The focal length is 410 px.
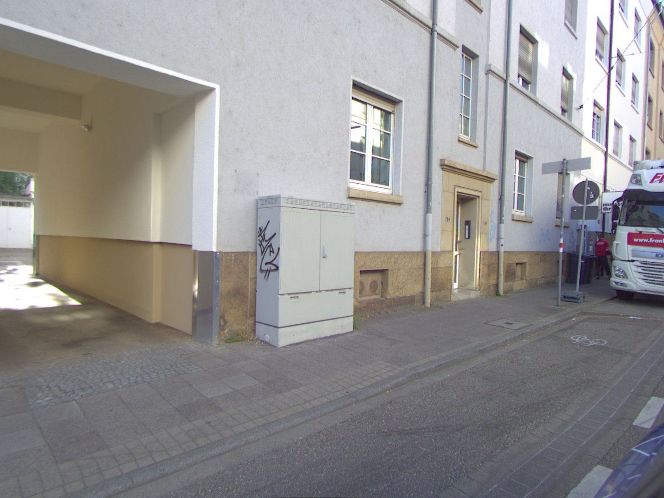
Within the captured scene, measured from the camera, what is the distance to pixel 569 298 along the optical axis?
10461mm

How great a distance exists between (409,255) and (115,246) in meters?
5.51

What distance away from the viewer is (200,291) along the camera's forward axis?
16.8 feet

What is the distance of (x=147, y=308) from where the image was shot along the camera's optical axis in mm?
6367

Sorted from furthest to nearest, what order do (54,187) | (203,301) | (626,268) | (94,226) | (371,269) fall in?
1. (626,268)
2. (54,187)
3. (94,226)
4. (371,269)
5. (203,301)

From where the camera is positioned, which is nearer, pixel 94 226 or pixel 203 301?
pixel 203 301

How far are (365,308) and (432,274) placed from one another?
2.04 meters

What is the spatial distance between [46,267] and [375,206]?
1010 cm

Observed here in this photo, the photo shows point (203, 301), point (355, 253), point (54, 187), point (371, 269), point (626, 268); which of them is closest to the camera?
point (203, 301)

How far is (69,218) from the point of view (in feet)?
31.0

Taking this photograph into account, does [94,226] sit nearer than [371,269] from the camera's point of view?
No

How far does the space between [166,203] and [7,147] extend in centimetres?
913

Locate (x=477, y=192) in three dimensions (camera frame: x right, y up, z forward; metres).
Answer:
(3.48, 1.31, 9.98)

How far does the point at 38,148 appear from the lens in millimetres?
11941

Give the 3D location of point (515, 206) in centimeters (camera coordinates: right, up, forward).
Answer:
(524, 117, 1202)

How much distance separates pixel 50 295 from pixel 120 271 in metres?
2.11

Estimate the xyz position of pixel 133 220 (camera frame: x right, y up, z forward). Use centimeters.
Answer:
(-326, 46, 661)

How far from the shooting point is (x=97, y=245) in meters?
8.18

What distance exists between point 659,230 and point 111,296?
1269cm

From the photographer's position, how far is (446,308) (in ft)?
26.6

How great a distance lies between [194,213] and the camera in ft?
17.2

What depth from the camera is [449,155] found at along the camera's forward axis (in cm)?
899

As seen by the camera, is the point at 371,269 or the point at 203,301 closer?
the point at 203,301
